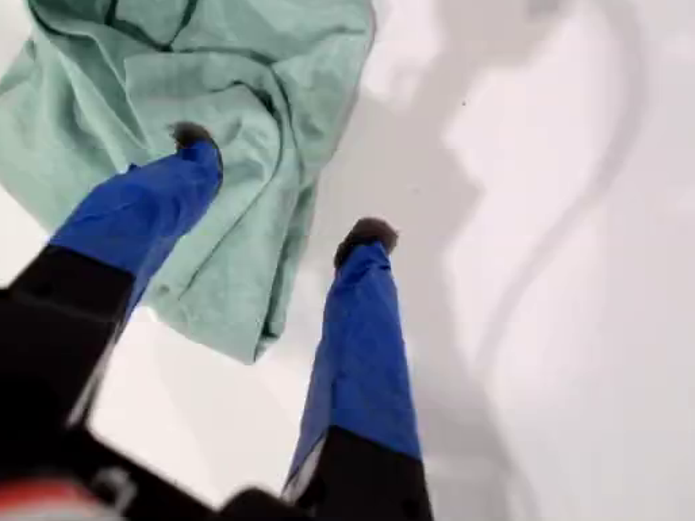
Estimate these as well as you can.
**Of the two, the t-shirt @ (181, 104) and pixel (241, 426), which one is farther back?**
Pixel (241, 426).

